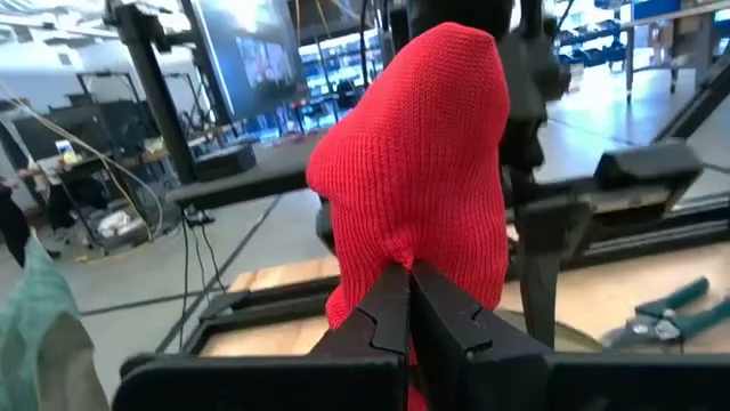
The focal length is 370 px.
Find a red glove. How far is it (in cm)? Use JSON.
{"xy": [404, 169], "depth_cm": 9.8}
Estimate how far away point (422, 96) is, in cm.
9.7
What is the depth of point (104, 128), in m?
3.774
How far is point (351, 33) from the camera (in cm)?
445.7
